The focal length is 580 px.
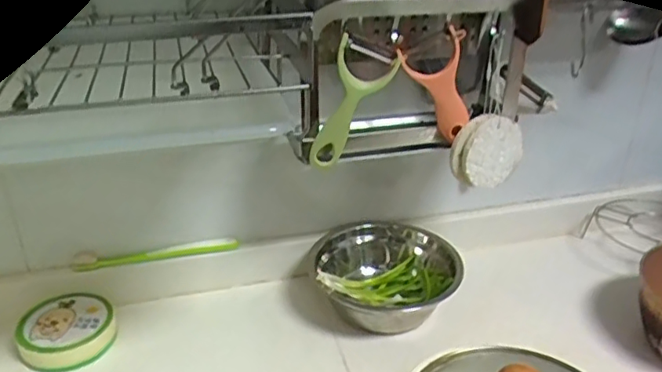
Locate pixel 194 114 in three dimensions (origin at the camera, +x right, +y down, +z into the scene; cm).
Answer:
(-11.2, -5.9, 47.5)

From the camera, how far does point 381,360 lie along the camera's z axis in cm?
62.2

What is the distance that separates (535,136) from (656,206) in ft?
0.663

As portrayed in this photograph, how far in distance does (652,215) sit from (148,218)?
0.659 m

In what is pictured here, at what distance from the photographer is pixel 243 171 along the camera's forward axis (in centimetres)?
69.4

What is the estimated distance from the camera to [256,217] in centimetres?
72.3

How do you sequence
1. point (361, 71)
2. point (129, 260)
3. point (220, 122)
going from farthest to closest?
point (129, 260), point (361, 71), point (220, 122)

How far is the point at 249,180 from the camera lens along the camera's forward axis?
0.701 metres

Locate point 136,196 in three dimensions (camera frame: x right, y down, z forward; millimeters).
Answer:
(-223, 12, 665)

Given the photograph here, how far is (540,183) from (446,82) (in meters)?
0.648

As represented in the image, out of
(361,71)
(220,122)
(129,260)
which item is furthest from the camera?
(129,260)

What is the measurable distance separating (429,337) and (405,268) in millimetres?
91

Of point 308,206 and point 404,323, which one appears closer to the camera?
point 404,323

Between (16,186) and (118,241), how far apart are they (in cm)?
12.3

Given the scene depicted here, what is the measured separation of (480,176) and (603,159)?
466 mm

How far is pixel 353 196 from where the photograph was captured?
2.401 feet

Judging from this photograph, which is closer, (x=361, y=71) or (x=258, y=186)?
(x=361, y=71)

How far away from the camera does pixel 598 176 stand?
104.5 centimetres

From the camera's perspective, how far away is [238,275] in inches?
29.06

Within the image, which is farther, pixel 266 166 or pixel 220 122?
pixel 266 166

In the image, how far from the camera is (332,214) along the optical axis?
74.3 centimetres

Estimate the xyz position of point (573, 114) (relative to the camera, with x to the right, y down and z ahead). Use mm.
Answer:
(330, -97, 788)

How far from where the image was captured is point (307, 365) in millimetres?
606
